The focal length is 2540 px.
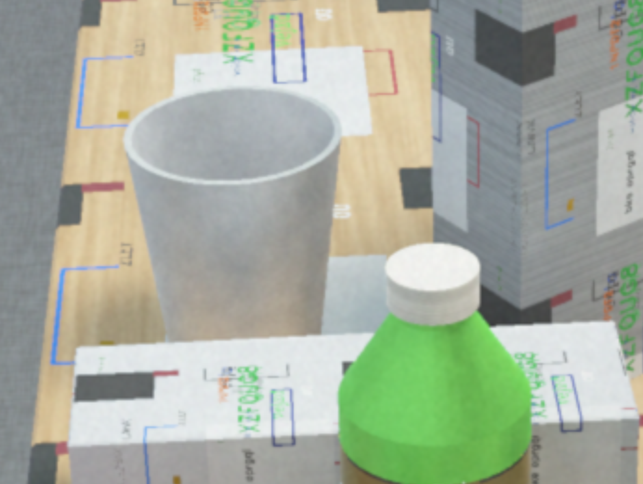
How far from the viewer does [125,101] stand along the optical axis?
1.289 m

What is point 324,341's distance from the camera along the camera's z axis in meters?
0.956

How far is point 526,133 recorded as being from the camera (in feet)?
3.125

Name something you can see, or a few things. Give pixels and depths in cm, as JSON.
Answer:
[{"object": "cup", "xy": [236, 229], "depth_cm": 99.1}]

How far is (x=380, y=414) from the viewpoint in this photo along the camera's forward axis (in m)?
0.819

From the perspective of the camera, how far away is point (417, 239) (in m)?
1.154

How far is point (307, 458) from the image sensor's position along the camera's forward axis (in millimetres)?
907

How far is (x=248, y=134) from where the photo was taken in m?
1.060

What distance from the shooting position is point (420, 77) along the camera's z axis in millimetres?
1301
